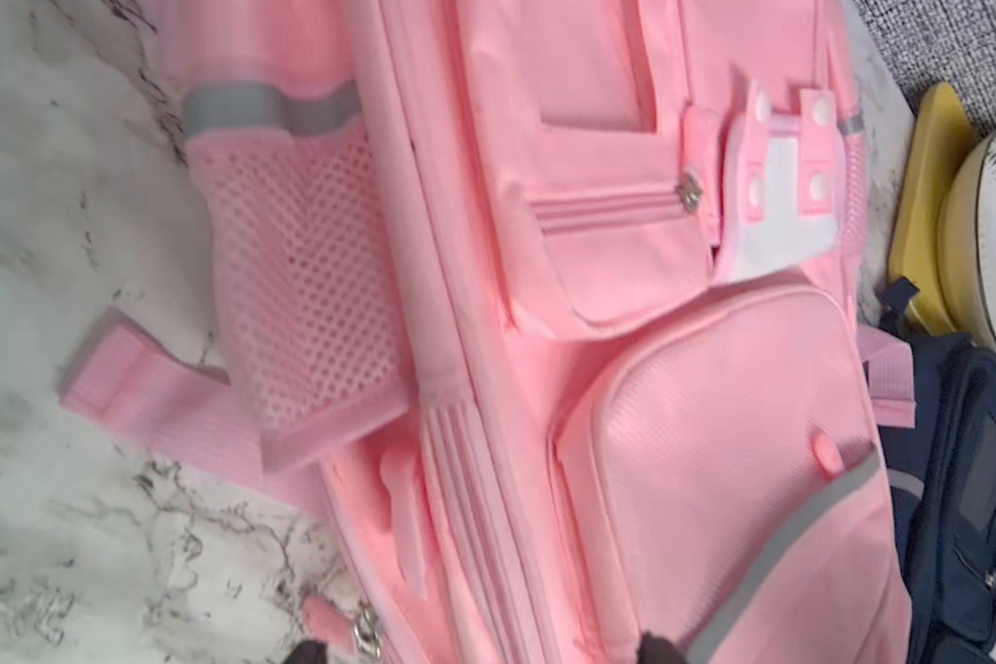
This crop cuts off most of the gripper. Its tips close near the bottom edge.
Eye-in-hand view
Input: Sideways, where's the strap at (883, 351) compared to the fingertips?
Output: 10.8 inches right.
Input: Is the separation between the backpack at (498, 42) and the tool tip below 2 inches? Write 1 for yes and 0 for no.
Output: 0
Input: fingertips to the strap at (883, 351), forward component along the gripper's pointing direction only?
Output: 10.8 inches.
